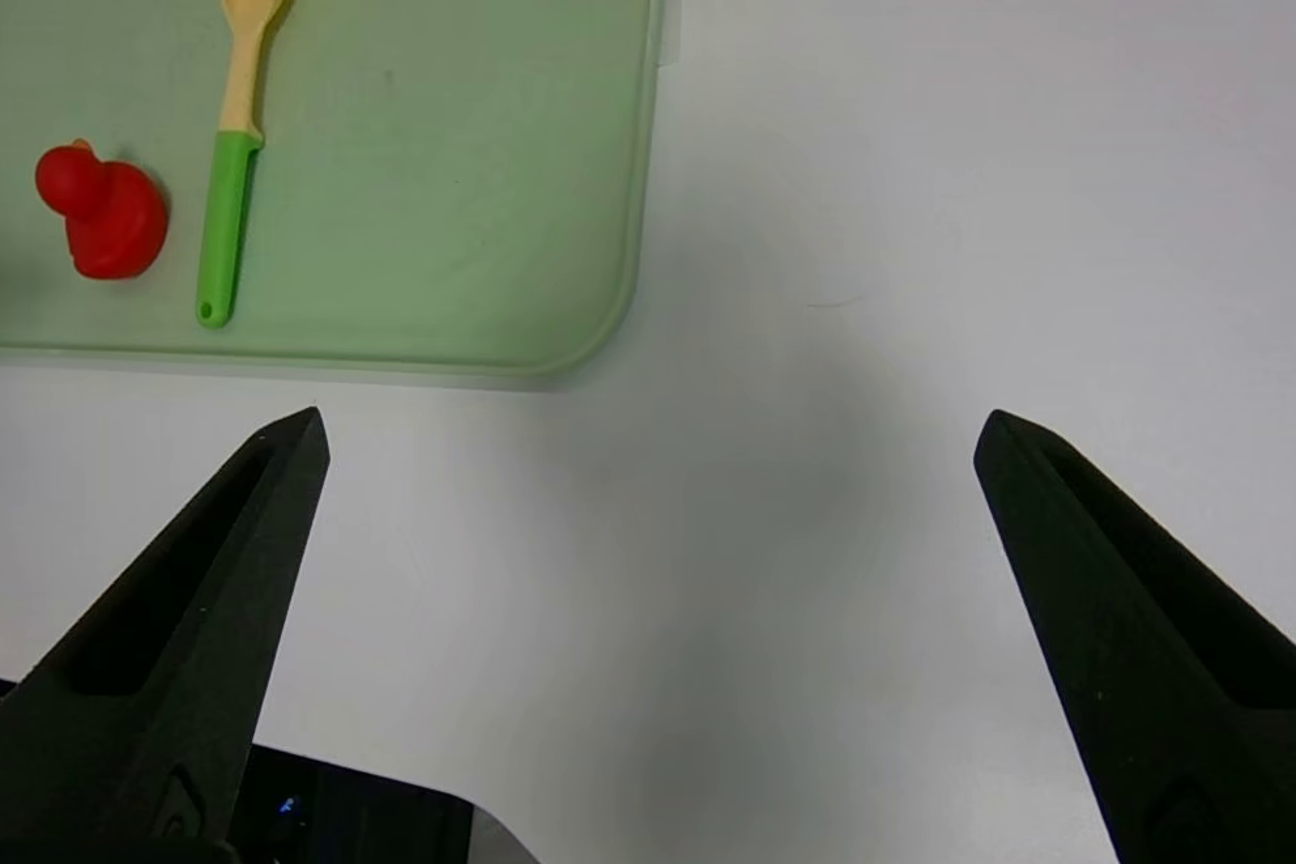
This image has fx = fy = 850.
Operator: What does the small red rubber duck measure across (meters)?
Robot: 0.038 m
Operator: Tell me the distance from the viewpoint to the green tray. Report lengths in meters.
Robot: 0.311 m
